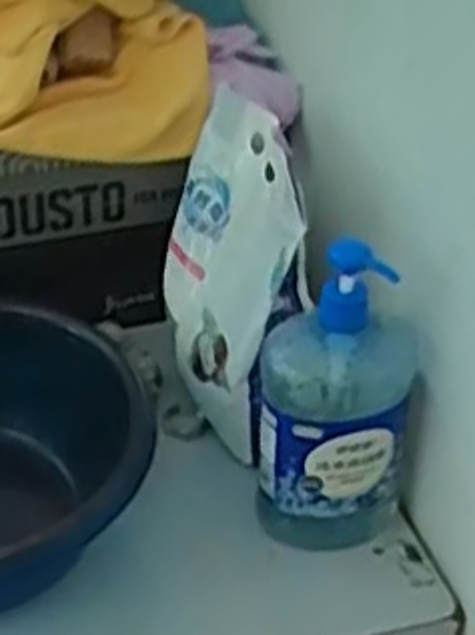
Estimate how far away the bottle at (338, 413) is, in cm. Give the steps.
Opposite edges: (340, 238), (334, 550)
True size: about 24.6 cm
Apparent size = sqrt((340 - 334)^2 + (550 - 238)^2) = 312 px
Focal length: about 1230 px
Depth = focal length * true size / apparent size = 1230 * 24.6 / 312 = 97.0 cm
